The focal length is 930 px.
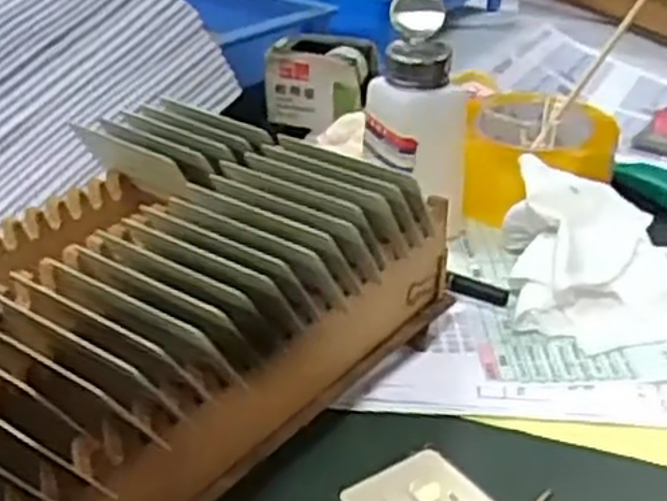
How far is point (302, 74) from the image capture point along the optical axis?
0.69m

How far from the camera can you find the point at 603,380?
0.48m

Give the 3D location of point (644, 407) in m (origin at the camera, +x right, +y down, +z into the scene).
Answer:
(0.152, 0.077, 0.463)

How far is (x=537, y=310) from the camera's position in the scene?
0.51 m

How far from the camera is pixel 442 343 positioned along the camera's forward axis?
0.51 metres

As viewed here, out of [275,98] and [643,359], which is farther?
[275,98]

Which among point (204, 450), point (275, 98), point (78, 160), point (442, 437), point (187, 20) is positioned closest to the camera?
point (204, 450)

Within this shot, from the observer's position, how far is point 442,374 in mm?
484

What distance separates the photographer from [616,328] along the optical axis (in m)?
0.51

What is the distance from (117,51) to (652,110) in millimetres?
447

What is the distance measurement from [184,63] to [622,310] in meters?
0.32

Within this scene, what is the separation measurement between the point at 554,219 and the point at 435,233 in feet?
0.31

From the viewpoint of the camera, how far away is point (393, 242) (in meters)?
0.45

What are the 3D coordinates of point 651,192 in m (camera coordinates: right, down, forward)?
(0.211, -0.039, 0.621)

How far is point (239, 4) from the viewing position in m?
0.82

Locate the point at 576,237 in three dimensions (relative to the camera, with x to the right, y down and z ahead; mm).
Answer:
(142, -8, 547)

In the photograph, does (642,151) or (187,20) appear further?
(642,151)

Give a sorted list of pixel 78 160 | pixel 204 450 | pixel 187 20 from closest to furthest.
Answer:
1. pixel 204 450
2. pixel 78 160
3. pixel 187 20

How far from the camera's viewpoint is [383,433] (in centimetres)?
44.7

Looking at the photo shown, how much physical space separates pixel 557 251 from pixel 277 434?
7.95 inches

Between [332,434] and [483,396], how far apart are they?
0.266ft

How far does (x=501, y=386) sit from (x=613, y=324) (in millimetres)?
84
